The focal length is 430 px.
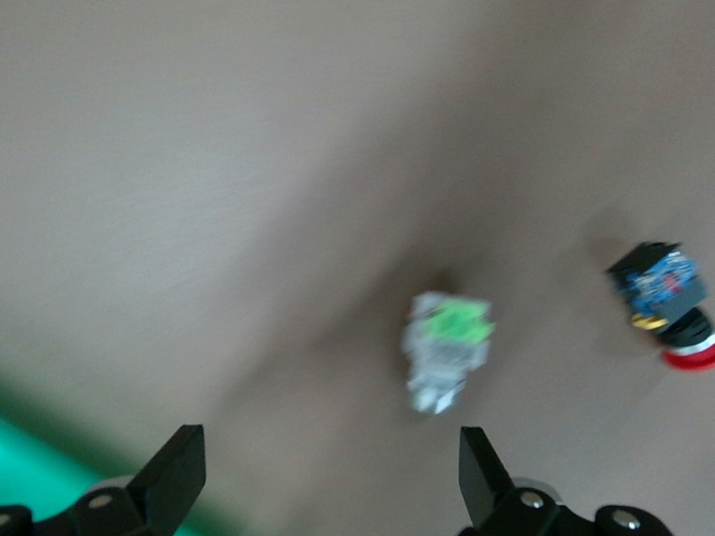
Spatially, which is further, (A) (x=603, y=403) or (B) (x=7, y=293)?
(A) (x=603, y=403)

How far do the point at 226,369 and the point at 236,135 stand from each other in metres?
0.129

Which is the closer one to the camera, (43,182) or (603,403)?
(43,182)

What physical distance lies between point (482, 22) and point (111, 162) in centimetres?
21.2

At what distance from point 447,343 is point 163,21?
0.217 meters

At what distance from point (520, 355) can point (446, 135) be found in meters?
0.144

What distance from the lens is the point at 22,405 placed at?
0.231m

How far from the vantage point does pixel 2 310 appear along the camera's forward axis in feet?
0.732

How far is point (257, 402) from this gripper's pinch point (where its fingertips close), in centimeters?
10.3

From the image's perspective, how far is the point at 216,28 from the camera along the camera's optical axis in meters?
0.216

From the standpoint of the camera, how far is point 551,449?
0.290 metres

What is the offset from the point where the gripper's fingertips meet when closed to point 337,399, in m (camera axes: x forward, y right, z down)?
(0.096, -0.004, 0.014)

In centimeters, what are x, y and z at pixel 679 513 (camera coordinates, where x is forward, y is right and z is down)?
(31.6, 23.4, 17.7)

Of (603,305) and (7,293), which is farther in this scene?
(603,305)

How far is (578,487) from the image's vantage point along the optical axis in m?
0.299

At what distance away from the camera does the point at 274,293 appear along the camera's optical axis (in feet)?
0.800

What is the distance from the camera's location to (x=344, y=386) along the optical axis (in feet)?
0.852

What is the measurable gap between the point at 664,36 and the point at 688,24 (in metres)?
0.017

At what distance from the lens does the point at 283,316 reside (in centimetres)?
24.7

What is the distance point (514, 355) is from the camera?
10.79 inches

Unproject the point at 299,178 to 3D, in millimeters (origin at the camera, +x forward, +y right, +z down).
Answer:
(236, -33, -52)

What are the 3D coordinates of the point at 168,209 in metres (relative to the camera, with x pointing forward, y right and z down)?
(0.228, -0.102, -0.034)

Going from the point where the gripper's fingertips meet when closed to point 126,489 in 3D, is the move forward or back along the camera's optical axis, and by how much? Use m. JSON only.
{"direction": "back", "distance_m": 0.053}

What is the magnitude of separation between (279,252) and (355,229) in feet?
0.146

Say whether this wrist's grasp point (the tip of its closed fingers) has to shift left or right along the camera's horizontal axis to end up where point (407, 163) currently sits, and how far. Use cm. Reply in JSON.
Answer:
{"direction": "right", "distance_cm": 3.6}
